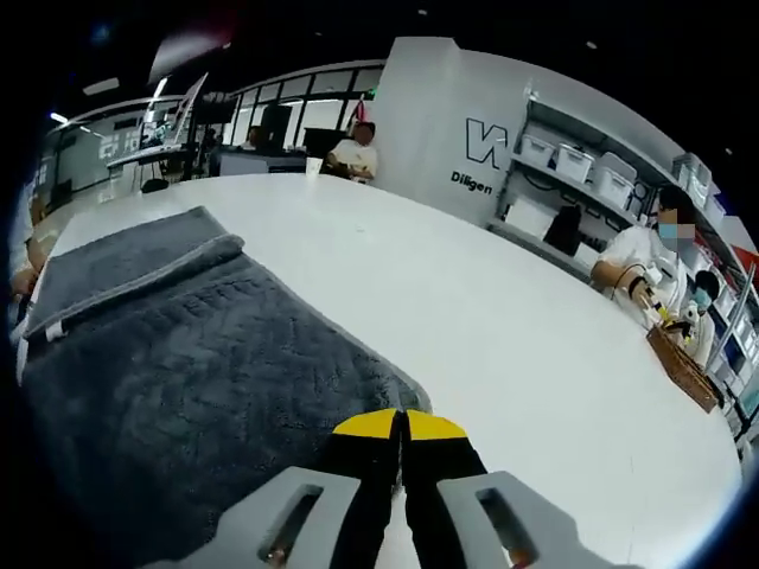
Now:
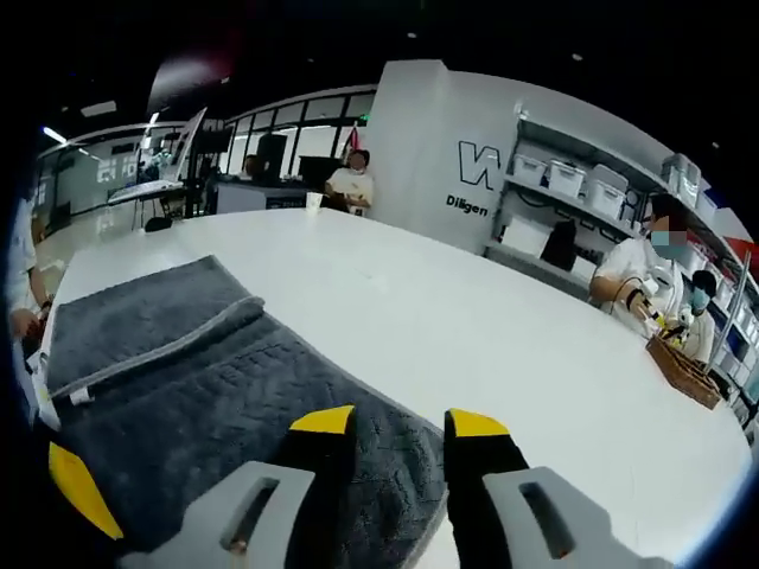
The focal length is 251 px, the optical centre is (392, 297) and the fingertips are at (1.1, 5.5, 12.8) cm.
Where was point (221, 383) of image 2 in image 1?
[183, 312]
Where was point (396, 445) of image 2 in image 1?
[357, 391]
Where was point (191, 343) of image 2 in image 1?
[164, 276]
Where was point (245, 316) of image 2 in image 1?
[221, 254]
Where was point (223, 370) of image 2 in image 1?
[187, 300]
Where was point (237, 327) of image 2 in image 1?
[212, 265]
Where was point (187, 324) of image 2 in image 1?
[164, 261]
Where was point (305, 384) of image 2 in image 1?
[269, 319]
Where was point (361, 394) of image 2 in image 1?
[326, 332]
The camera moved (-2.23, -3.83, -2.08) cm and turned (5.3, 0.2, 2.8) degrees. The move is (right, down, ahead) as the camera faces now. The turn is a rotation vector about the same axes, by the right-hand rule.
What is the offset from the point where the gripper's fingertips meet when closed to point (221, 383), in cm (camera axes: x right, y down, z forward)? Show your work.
In image 1: (183, 312)
Lens distortion: too large to triangulate
Depth by eye ≈ 16.6 cm
Right of the camera ≈ -14.5 cm
Down from the camera ≈ 7.3 cm
From the fingertips = (right, down, depth) - fingertips = (-14.5, 7.3, 16.6) - (1.1, 5.5, 12.8) = (-15.6, 1.8, 3.8) cm
Between the fingers? no
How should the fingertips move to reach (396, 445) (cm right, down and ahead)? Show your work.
In image 1: (357, 391)
Lens distortion: large, but it mostly cancels out here
Corrected for the turn = (357, 391) rotated by (-5.3, -0.2, -2.8) degrees = (360, 420)
Disparity in x = 360 - 396 = -36 px
Pixels from centre = 360 - 392 = -32 px
Depth = (focal length · move right - pixels from centre · move ahead) / disparity = (251 · (-2.23) - (-32) · (-2.08)) / (-36) = (-559.73 - 66.56) / (-36) = -626.29 / (-36) = 17.4 cm
Right of the camera ≈ 0.3 cm
Down from the camera ≈ 11.7 cm
From the fingertips = (right, down, depth) - fingertips = (0.3, 11.7, 17.4) - (1.1, 5.5, 12.8) = (-0.8, 6.2, 4.6) cm
Between the fingers? no
